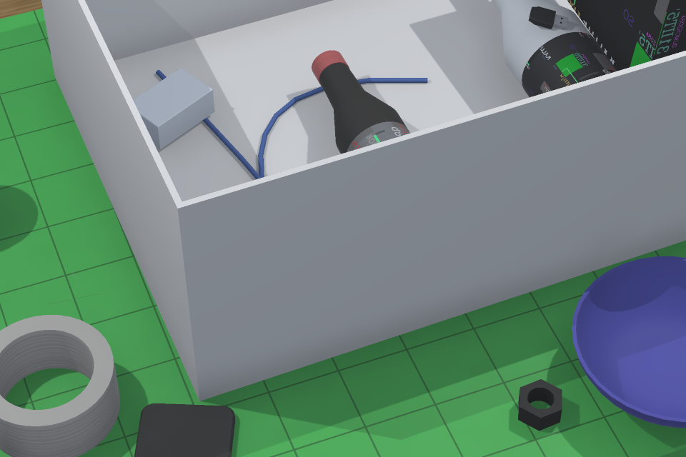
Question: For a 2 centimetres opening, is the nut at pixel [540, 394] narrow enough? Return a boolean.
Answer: False

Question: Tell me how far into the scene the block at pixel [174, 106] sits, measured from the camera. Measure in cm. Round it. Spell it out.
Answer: One hundred fifty-three centimetres.

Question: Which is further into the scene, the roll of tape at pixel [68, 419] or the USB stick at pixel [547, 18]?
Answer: The USB stick.

